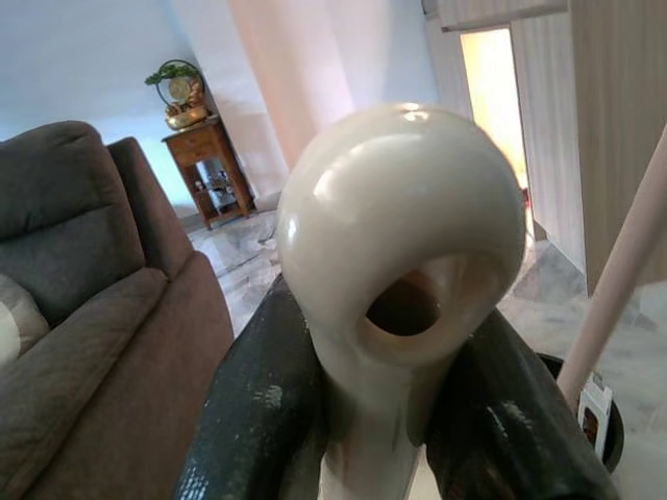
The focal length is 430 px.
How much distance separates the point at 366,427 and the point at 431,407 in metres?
0.011

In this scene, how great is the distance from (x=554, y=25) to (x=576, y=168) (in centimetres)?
35.3

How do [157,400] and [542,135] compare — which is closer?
[157,400]

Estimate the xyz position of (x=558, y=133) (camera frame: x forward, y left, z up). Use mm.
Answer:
(1154, -601, 310)

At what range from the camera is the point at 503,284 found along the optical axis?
0.197 ft

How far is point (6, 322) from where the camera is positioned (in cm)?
88.7

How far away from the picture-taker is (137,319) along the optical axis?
907mm

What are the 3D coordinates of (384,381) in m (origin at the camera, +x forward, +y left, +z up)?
(0.060, -0.007, -0.019)

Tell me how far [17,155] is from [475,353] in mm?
1133

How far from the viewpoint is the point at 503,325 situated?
0.073 m

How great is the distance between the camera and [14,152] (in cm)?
91.9

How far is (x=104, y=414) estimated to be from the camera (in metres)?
0.819

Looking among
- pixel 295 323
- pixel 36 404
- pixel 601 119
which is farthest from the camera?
pixel 601 119

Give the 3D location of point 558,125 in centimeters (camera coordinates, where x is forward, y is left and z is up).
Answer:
(114.2, -59.5, 32.9)

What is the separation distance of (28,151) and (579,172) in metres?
1.296

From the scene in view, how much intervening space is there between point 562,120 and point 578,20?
0.252m

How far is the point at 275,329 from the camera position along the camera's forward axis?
66 millimetres

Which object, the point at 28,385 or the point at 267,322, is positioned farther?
the point at 28,385

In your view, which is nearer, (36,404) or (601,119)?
(36,404)

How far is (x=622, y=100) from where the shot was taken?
99.2cm

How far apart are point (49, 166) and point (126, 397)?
526 millimetres

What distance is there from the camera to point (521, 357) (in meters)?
0.065

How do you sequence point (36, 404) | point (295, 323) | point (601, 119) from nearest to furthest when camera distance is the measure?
point (295, 323) < point (36, 404) < point (601, 119)
